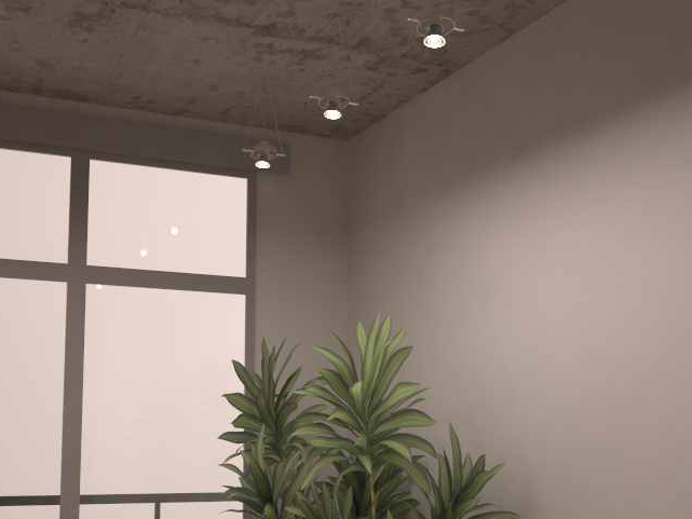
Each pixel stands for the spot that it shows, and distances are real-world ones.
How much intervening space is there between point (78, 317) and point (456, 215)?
2066 millimetres

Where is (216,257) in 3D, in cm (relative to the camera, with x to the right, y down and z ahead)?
(-74, -1, 546)

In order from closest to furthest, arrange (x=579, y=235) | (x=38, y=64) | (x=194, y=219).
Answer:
(x=579, y=235)
(x=38, y=64)
(x=194, y=219)

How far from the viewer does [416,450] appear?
4.90 metres

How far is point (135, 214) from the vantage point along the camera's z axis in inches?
209

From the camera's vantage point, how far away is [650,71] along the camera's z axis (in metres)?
3.64

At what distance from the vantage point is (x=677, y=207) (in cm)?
345

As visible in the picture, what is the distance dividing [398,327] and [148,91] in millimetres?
1840

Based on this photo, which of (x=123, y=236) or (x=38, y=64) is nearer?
(x=38, y=64)

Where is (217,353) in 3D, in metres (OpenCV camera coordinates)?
(-0.73, 0.53, 5.37)

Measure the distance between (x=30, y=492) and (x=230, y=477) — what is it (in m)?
1.09

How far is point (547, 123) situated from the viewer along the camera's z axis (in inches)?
164

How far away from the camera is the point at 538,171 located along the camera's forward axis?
13.8 feet

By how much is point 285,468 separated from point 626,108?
2.27m

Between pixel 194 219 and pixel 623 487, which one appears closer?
pixel 623 487

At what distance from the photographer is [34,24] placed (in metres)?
4.30

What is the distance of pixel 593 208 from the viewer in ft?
12.6

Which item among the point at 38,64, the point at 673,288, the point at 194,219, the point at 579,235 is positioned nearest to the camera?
the point at 673,288

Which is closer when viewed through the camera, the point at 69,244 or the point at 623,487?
the point at 623,487

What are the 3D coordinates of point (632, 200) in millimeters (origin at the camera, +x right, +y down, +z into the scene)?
(1072, -218, 3658)

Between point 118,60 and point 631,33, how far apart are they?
7.86 feet

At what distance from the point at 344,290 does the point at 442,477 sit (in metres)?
1.95

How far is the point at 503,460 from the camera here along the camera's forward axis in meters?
4.22
